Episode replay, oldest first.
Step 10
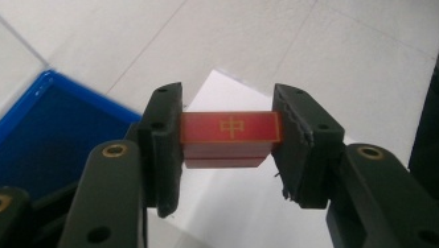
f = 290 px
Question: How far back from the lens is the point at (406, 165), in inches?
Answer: Approximately 7.7 inches

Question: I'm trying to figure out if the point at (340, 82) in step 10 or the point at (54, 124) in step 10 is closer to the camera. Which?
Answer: The point at (54, 124) in step 10

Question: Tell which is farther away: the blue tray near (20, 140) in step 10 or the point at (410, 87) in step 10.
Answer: The point at (410, 87) in step 10

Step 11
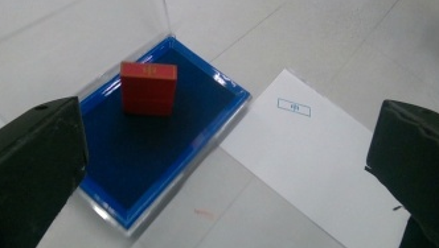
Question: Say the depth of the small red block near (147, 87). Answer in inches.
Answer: Approximately 6.7 inches

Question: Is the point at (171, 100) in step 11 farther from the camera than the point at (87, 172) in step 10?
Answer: Yes

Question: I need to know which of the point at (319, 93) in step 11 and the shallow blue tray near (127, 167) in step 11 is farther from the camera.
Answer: The point at (319, 93) in step 11

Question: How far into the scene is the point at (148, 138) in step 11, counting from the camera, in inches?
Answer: Approximately 7.5 inches

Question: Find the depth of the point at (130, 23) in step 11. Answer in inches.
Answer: Approximately 10.1 inches

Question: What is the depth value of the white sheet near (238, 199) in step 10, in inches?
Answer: Approximately 6.8 inches

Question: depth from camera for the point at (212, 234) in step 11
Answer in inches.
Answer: Approximately 7.2 inches

